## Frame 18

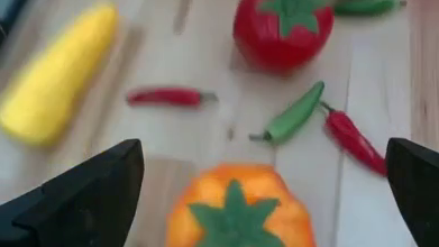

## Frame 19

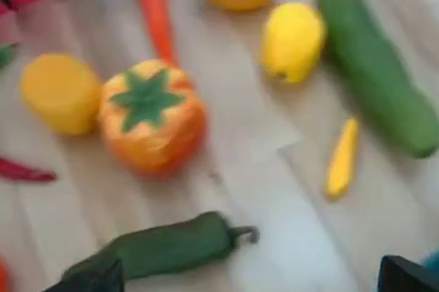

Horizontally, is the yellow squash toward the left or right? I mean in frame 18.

left

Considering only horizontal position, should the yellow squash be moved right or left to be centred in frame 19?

left

